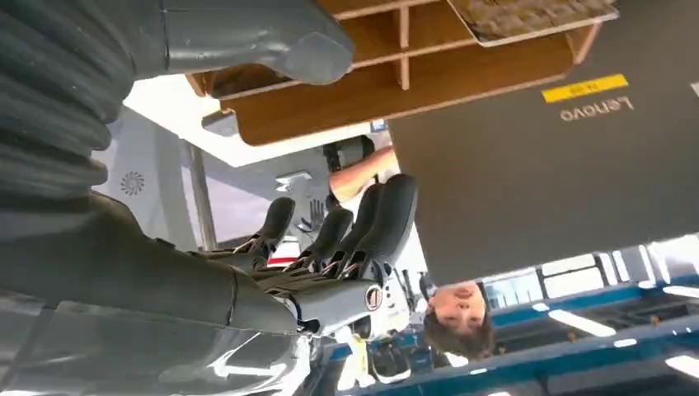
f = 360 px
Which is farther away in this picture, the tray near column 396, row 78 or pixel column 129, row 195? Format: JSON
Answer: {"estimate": "pixel column 129, row 195"}
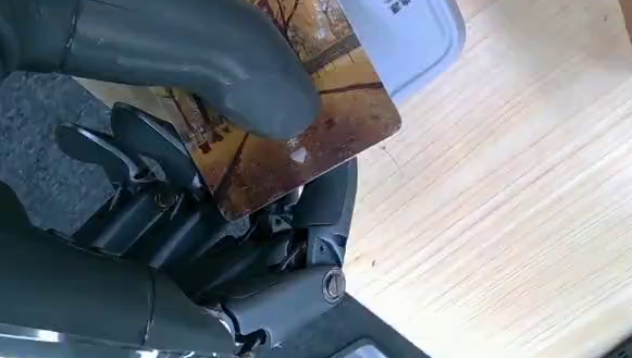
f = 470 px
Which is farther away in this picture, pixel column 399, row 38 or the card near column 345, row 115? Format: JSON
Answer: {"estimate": "pixel column 399, row 38"}
